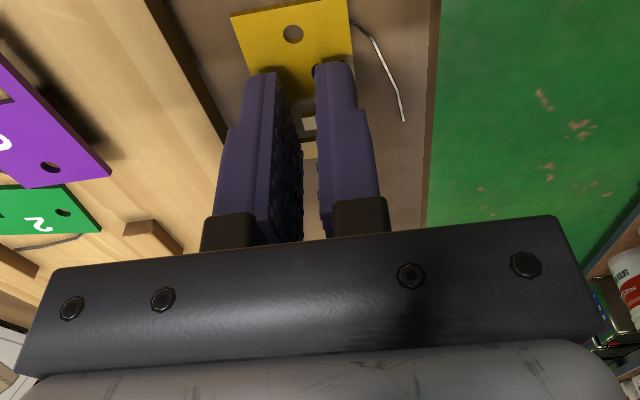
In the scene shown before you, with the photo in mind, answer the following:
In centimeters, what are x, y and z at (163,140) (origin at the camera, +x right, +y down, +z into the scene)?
(-5.3, -2.0, 13.1)

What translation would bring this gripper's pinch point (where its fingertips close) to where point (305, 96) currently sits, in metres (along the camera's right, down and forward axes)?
(-0.001, -0.006, -0.001)

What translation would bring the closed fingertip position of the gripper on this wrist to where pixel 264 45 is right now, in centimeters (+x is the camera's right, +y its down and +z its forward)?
(-1.2, -1.7, -1.6)

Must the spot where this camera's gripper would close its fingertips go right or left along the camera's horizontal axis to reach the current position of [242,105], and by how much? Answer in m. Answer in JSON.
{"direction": "left", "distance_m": 0.018}

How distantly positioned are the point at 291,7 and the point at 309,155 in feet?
0.190

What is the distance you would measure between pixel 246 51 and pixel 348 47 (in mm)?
30

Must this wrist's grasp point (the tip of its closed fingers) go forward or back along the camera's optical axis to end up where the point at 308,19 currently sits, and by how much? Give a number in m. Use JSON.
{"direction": "back", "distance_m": 0.022}

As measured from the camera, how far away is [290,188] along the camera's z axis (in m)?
0.112

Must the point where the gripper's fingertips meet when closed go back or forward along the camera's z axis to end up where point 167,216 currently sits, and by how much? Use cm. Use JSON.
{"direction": "forward", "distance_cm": 4.0}

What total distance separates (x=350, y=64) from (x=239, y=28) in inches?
1.34

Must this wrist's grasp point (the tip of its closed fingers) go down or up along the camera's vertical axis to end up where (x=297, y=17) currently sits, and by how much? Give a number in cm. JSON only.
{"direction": "up", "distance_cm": 2.2}

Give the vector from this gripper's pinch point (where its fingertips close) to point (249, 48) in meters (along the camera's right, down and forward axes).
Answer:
(-0.017, -0.016, -0.015)

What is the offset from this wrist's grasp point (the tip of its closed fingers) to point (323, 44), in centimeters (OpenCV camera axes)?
(0.5, -1.7, -1.6)

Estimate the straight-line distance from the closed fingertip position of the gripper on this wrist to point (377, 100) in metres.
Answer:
0.025

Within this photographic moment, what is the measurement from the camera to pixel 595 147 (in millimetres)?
1415

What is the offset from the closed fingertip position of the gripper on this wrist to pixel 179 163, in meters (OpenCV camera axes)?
(-0.047, 0.015, 0.013)

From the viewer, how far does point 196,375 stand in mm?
60

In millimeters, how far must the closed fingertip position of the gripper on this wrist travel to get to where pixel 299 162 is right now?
16

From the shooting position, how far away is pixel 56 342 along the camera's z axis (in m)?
0.067

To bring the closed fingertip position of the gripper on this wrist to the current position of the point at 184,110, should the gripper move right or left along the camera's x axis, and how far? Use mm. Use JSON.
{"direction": "left", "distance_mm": 39}
